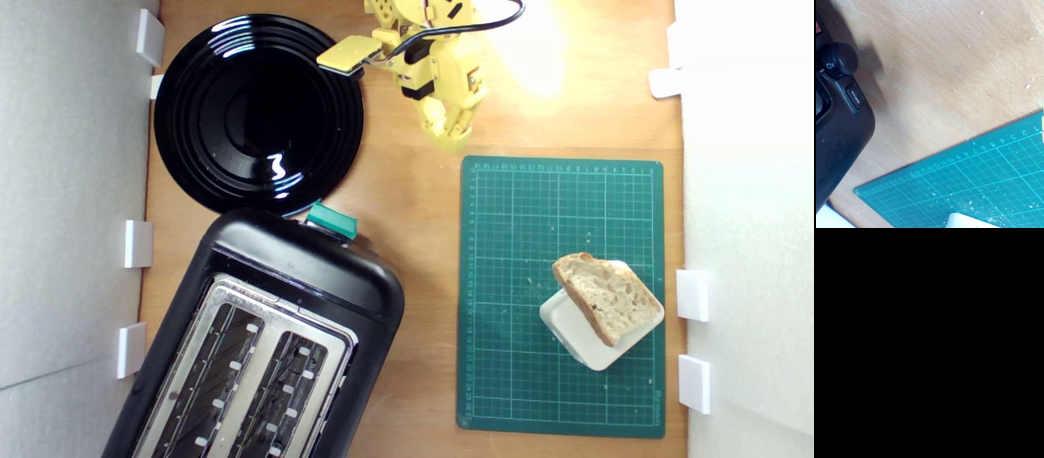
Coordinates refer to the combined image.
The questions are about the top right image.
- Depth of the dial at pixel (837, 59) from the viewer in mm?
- 225 millimetres
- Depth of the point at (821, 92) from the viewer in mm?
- 230 millimetres
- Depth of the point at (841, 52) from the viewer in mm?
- 229 millimetres
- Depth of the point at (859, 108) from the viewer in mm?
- 272 millimetres
